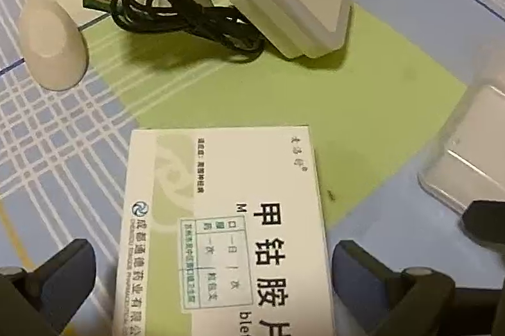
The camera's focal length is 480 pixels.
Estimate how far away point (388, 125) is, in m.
0.220
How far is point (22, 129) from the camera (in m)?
0.225
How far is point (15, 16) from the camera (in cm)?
27.5
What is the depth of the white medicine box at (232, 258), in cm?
15.4
